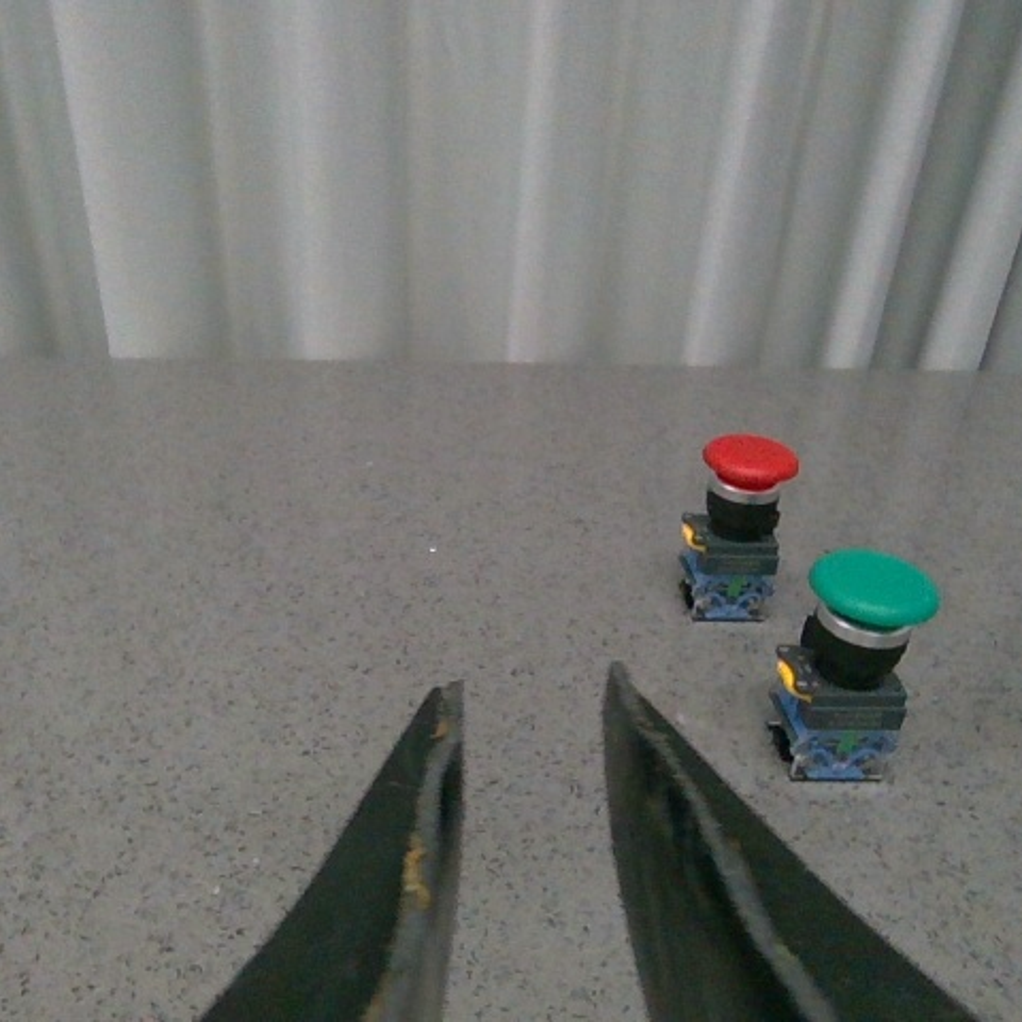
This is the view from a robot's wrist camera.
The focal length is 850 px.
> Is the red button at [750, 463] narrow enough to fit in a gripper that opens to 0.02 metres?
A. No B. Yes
A
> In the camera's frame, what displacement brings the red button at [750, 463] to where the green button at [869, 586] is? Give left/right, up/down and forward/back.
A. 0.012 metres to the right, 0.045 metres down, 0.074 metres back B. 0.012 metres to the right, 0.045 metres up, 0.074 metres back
A
